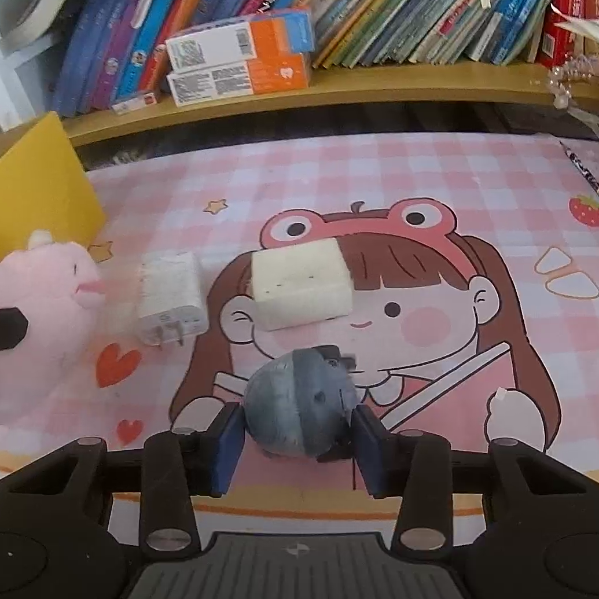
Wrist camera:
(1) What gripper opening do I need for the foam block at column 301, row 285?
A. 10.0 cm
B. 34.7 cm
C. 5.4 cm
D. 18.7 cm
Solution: C
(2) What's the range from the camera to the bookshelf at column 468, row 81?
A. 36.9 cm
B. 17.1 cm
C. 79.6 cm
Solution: A
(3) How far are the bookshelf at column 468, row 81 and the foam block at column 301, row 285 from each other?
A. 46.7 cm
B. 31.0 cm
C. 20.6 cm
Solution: B
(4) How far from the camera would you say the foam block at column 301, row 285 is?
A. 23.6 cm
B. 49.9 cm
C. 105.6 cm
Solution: A
